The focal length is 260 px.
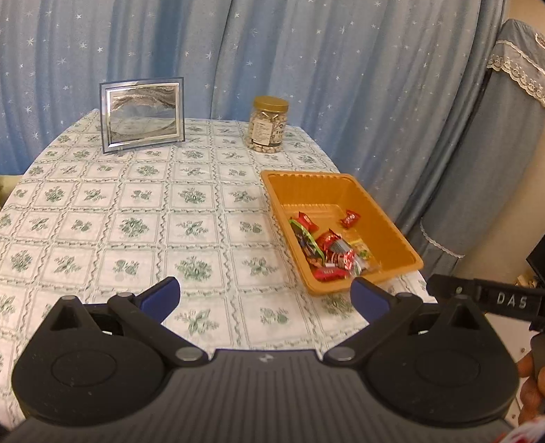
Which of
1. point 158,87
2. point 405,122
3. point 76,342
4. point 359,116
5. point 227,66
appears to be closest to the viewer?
point 76,342

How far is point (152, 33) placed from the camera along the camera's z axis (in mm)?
612

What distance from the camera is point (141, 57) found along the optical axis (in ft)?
2.144

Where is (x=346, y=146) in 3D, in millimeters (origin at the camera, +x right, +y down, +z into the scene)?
(332, -333, 1093)

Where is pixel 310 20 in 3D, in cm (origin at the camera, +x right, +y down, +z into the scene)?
(13.1, -66.9, 67.4)

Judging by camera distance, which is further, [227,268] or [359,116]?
[359,116]

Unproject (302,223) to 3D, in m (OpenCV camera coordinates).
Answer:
(0.051, 0.004, 0.443)

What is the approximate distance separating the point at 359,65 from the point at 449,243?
1024mm

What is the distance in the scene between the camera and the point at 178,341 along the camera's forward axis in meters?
0.065

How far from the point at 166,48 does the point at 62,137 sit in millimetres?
446

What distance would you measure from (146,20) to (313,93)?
681mm

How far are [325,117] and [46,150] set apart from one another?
1.020 metres

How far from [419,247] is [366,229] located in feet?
3.514

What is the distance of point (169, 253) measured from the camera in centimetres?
37.3

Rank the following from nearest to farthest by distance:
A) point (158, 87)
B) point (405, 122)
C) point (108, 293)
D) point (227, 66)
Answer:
point (108, 293)
point (158, 87)
point (227, 66)
point (405, 122)

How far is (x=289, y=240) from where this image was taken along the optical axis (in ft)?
1.178

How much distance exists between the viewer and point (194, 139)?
26.82 inches

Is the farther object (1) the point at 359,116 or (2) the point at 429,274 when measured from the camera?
(2) the point at 429,274

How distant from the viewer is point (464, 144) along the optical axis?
3.353 ft

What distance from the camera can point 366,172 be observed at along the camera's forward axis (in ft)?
4.255

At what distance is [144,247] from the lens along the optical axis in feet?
1.211

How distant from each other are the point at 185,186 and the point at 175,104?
0.251m
